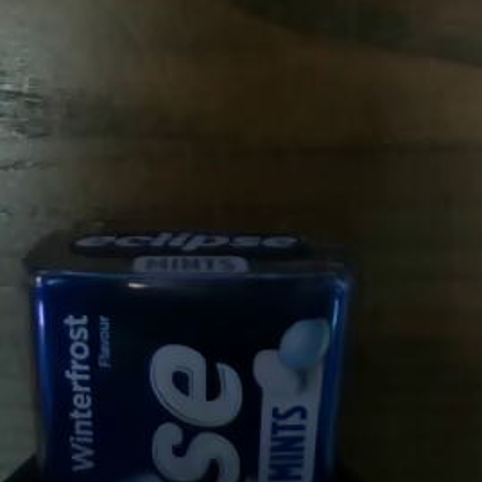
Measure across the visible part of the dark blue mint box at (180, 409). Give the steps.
True size ~ 3.6 cm
Edges: (40, 409), (337, 409)
Size in pixels = 337 - 40 = 297 px
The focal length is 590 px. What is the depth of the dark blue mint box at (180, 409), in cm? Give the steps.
Depth = focal length * true size / size in pixels = 590 * 3.6 / 297 = 7.2 cm
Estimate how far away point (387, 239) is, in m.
0.090
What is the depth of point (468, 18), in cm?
8.1
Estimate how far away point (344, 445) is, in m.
0.099
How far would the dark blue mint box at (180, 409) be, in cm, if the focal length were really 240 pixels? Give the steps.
Depth = focal length * true size / size in pixels = 240 * 3.6 / 297 = 2.9 cm
